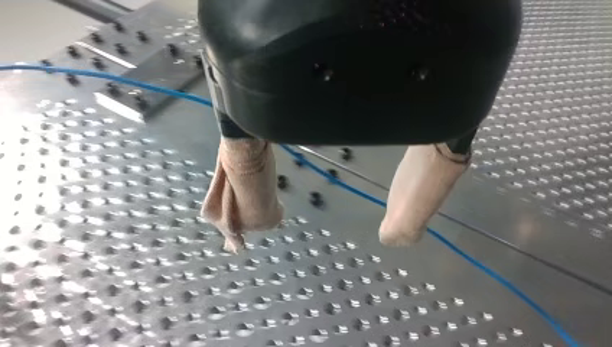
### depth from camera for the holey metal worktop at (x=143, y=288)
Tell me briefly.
Looks like 27.1 cm.

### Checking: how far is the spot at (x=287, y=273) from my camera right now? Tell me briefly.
The spot at (x=287, y=273) sits about 29.1 cm away.

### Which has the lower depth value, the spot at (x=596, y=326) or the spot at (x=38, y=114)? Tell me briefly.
Should be the spot at (x=596, y=326).

